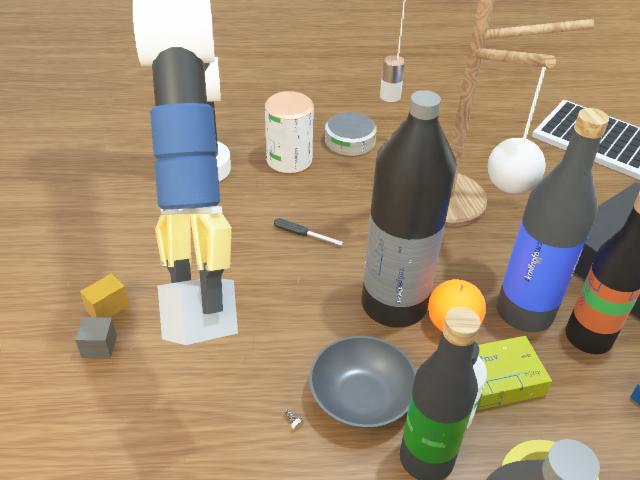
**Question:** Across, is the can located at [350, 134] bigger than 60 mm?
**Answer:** yes

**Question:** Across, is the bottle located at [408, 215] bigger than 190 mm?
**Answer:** no

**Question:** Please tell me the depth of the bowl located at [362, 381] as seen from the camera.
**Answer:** 825 mm.

